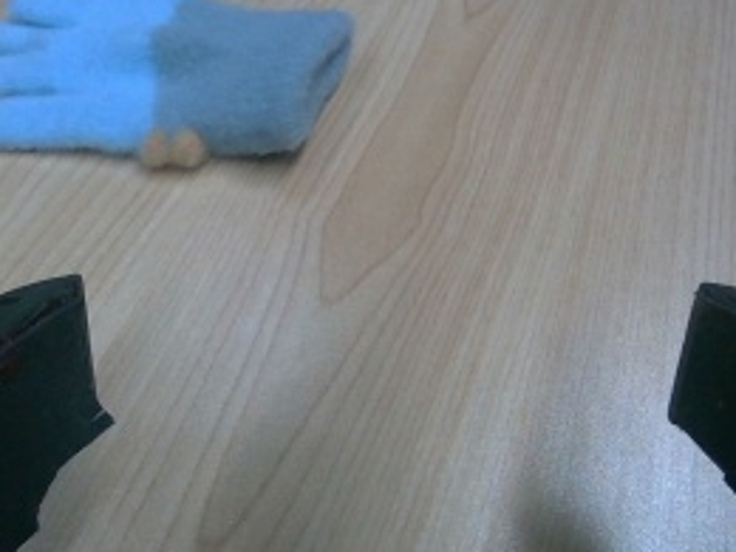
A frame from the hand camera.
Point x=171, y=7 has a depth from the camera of 0.199m.
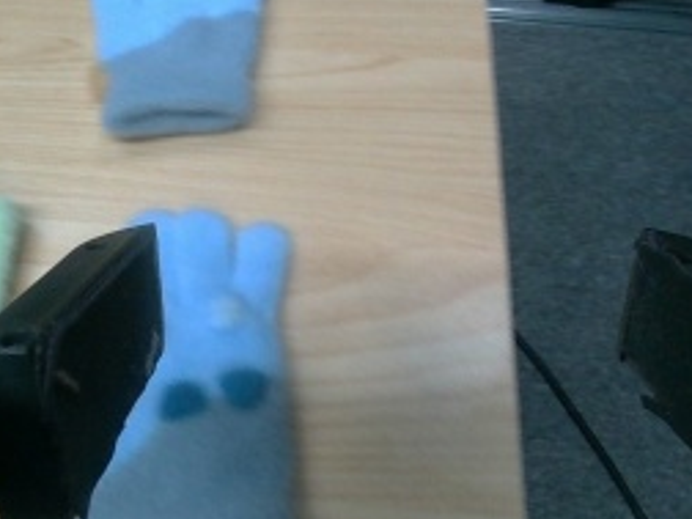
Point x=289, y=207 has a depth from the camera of 0.221m.
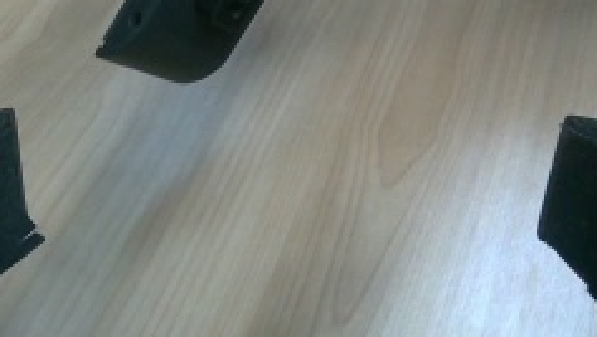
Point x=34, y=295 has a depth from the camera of 0.198m.
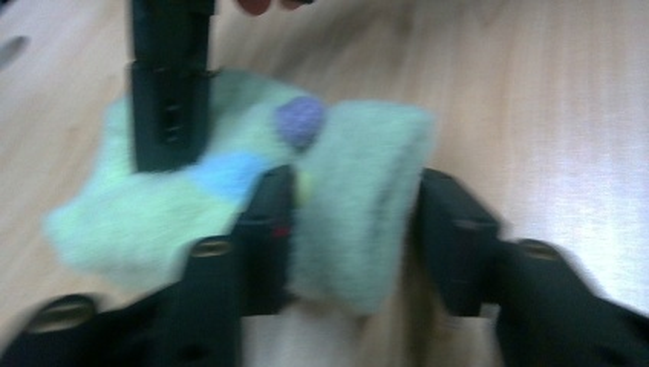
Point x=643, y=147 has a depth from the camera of 0.101m.
